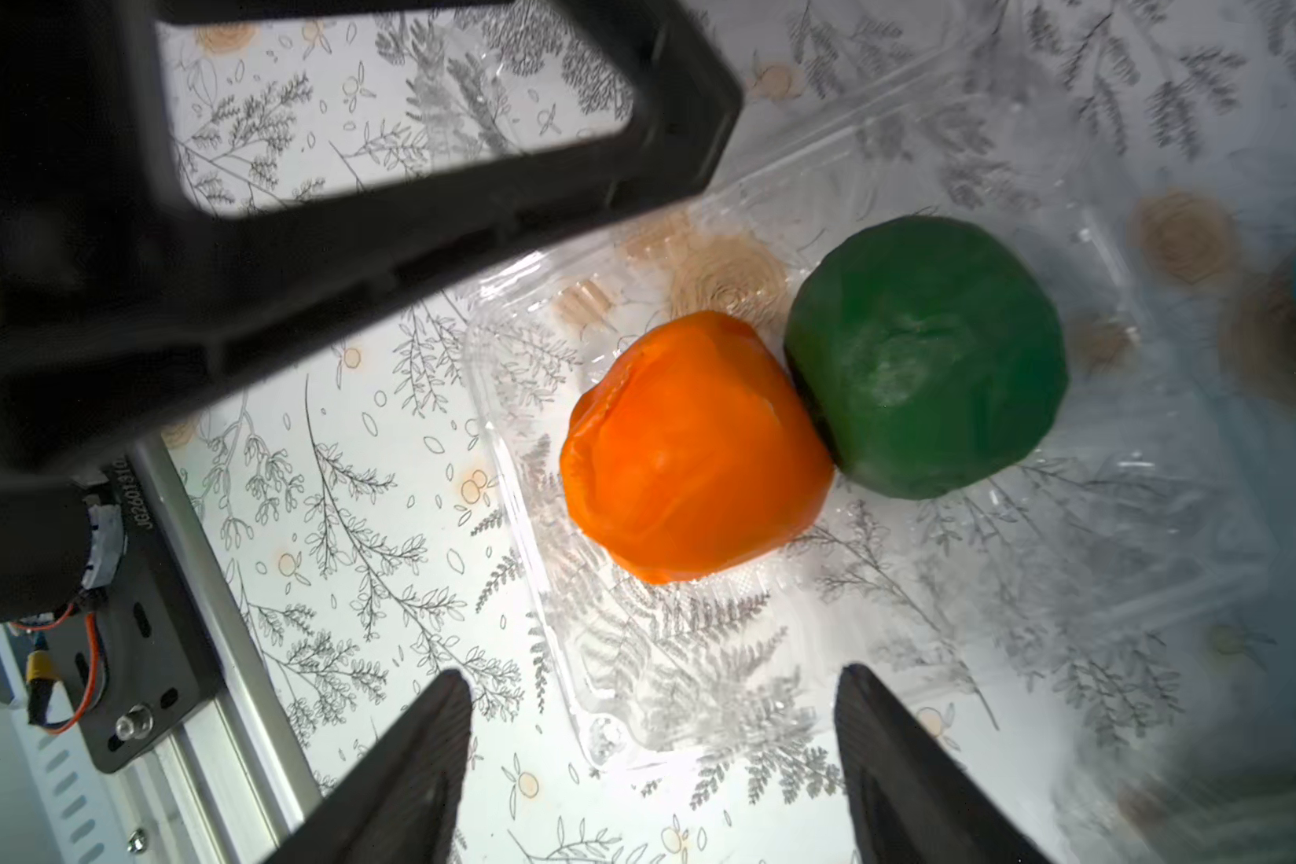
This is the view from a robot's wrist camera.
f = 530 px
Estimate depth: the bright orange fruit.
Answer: Looks like 12.5 cm.
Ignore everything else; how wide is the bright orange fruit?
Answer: 6.4 cm, roughly.
